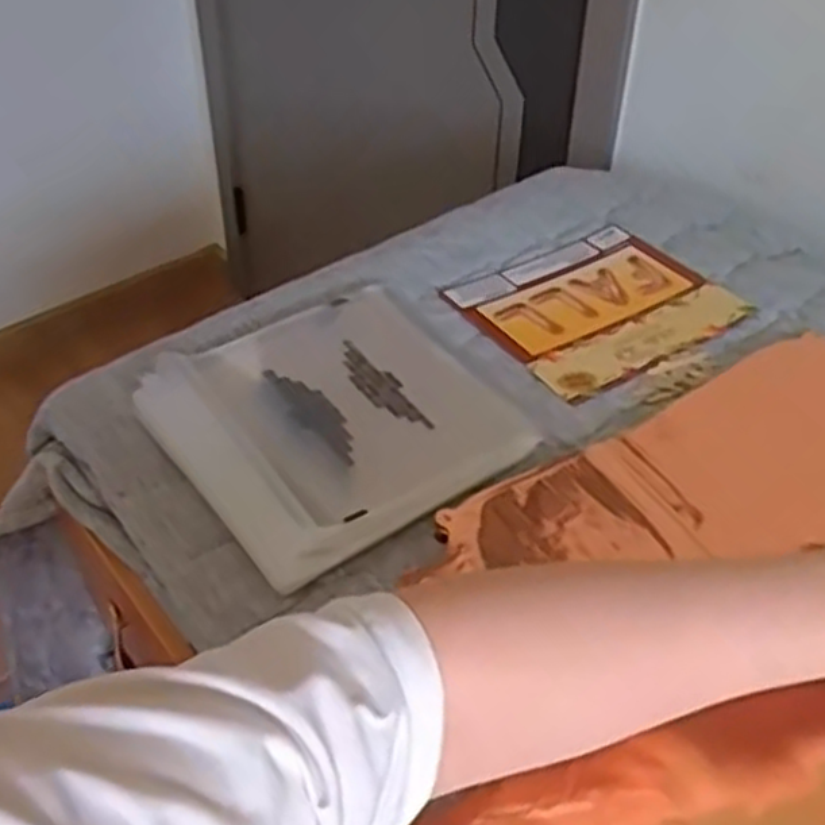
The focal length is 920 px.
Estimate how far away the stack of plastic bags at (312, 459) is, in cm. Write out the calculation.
Edges: (134, 393), (539, 439)
Physical span: about 28.3 cm
Span in the image = sqrt((539 - 134)^2 + (439 - 393)^2) = 408 px
Distance from the camera = focal length * physical span / span in the image = 920 * 28.3 / 408 = 63.8 cm
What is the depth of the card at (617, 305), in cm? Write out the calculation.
Edges: (443, 291), (752, 311)
Physical span: about 25.2 cm
Span in the image = sqrt((752 - 443)^2 + (311 - 291)^2) = 310 px
Distance from the camera = focal length * physical span / span in the image = 920 * 25.2 / 310 = 74.8 cm
